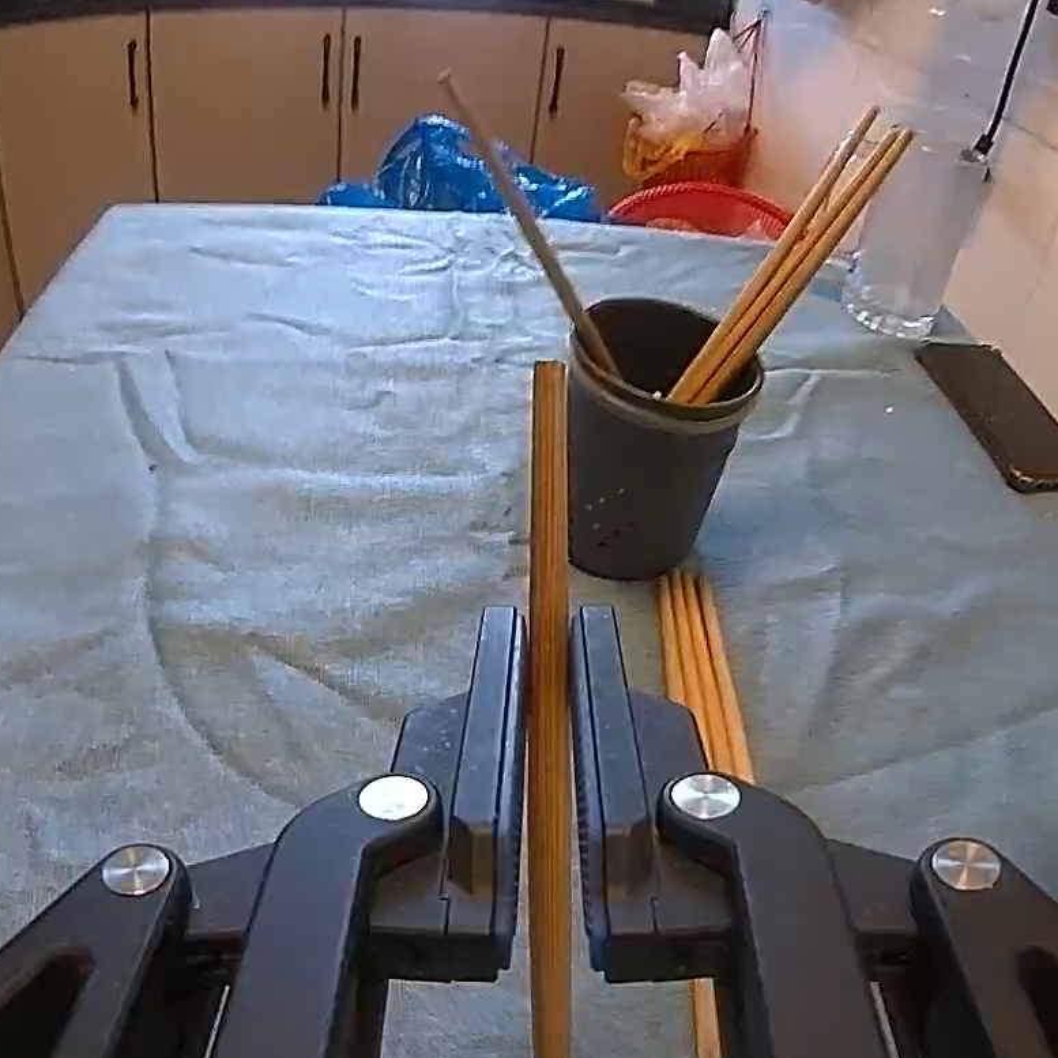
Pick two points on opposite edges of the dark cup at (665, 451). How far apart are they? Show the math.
True span ≈ 12.0 cm
Endpoints: (665, 302), (665, 572)
Span in the image = 572 - 302 = 270 px
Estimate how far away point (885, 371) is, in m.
0.561
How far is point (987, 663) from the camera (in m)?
0.349
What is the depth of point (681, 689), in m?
0.320
